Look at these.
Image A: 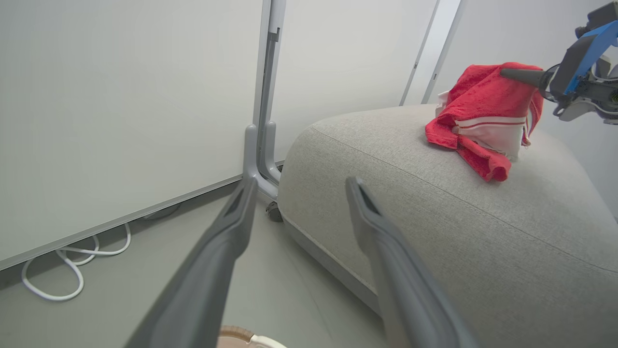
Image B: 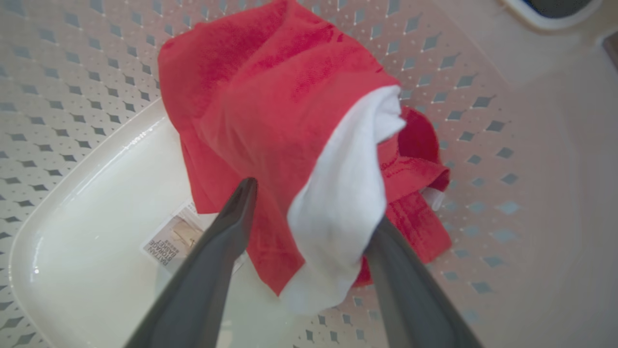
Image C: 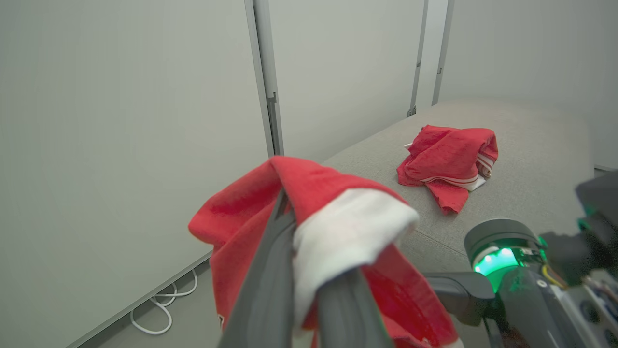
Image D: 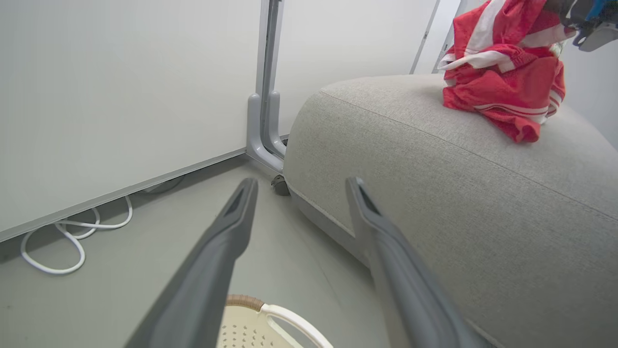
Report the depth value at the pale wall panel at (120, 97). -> approx. 41.2 centimetres
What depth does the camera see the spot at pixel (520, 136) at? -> approx. 28.8 centimetres
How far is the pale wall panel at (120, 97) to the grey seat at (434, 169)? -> approx. 53.1 centimetres
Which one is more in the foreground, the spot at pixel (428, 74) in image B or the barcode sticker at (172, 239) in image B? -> the spot at pixel (428, 74) in image B
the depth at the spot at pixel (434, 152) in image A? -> approx. 39.0 centimetres
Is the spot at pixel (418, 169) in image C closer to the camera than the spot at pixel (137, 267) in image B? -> nope
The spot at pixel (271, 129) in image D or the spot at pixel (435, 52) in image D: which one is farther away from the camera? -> the spot at pixel (435, 52) in image D
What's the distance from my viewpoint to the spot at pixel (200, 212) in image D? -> approx. 57.6 centimetres
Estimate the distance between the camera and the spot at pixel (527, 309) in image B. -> approx. 8.2 centimetres
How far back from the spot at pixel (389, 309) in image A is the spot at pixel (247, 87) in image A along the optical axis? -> approx. 56.5 centimetres
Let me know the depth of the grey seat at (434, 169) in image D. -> approx. 31.3 centimetres
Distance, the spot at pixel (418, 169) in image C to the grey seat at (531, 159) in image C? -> approx. 32.3 centimetres
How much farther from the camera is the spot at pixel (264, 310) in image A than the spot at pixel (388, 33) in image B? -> 35.1 centimetres
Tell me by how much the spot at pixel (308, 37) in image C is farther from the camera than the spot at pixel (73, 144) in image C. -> approx. 34.0 centimetres
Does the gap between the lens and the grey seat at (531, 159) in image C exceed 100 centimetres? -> nope
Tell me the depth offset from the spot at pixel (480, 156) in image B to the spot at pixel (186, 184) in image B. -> approx. 6.4 centimetres
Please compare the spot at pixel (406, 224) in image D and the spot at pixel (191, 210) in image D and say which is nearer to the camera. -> the spot at pixel (406, 224) in image D
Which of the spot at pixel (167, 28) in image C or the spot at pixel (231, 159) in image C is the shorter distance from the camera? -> the spot at pixel (167, 28) in image C
